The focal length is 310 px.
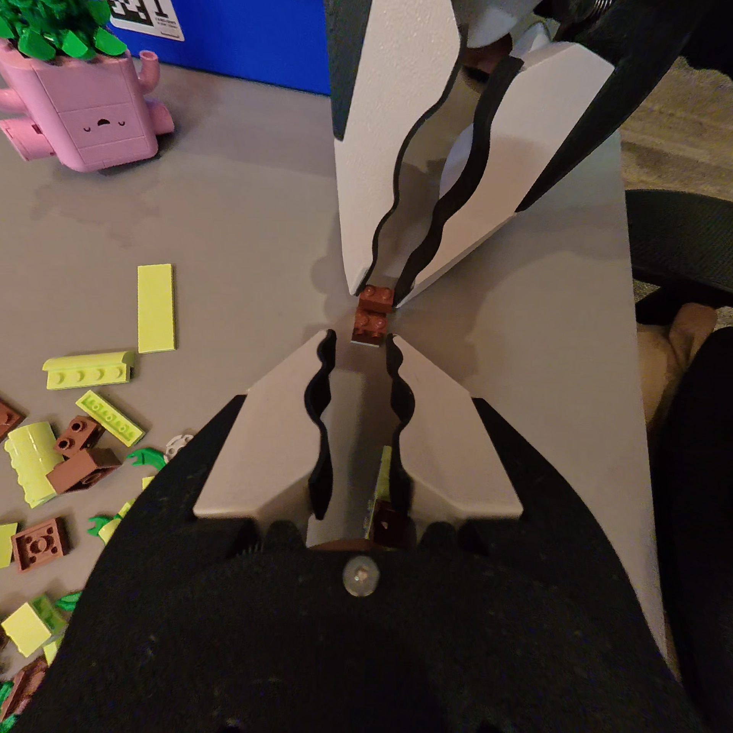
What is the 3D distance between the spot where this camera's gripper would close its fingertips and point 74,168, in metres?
0.174

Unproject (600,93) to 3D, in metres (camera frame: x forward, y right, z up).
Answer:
(0.086, 0.066, 0.076)

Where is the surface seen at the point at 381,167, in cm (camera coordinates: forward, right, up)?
(10.1, 0.5, 6.5)

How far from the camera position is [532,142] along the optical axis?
9.5cm

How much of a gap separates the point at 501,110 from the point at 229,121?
7.22 inches

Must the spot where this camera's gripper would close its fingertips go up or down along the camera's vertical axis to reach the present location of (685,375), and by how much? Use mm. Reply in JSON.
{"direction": "down", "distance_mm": 21}

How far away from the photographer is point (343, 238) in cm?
12.3

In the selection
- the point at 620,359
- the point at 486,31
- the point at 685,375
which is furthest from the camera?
the point at 685,375

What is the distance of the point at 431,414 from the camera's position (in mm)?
88

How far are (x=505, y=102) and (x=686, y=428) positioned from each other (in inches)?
8.34

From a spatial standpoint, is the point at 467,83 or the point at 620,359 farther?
the point at 467,83

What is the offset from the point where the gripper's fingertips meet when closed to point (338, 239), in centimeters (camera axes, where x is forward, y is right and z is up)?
(3.1, -1.7, 6.1)

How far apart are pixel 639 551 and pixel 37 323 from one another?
1.063ft

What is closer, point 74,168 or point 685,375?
point 74,168

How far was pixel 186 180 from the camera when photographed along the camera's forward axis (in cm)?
18.1

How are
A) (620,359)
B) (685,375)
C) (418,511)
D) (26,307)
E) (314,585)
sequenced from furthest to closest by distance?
(685,375), (620,359), (26,307), (418,511), (314,585)

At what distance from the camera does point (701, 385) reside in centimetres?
20.0

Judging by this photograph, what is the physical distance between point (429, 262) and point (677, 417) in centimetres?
19.8

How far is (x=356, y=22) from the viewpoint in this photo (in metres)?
0.077

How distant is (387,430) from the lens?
15.9 cm

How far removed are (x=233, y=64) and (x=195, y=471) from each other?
0.829 feet

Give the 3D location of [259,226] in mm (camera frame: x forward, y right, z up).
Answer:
(179, -62, 81)

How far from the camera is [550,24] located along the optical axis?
22.2 cm

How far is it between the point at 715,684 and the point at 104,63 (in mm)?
373

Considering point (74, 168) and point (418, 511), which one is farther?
point (74, 168)

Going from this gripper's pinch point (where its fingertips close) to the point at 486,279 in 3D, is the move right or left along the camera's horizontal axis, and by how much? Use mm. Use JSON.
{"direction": "right", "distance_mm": 74}

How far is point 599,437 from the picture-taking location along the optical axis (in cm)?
17.2
